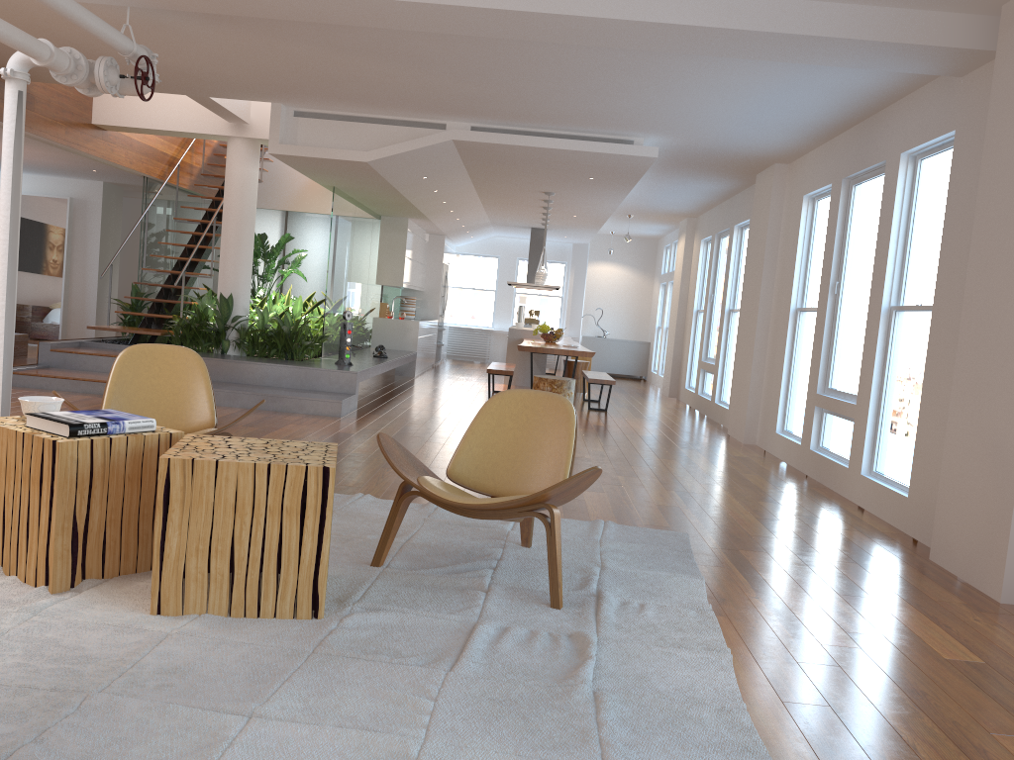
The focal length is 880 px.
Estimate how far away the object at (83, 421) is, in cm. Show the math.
Endpoints: (26, 425), (156, 421)
Real span ≈ 46.9 cm
Apparent span = √((156 - 26)² + (425 - 421)²) = 130 px
Depth = focal length × real span / apparent span = 880 × 46.9 / 130 = 317.5 cm
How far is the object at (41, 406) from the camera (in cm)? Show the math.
Endpoints: (20, 405), (64, 401)
Real span ≈ 16.2 cm
Apparent span = √((64 - 20)² + (405 - 401)²) = 44 px
Depth = focal length × real span / apparent span = 880 × 16.2 / 44 = 324.0 cm
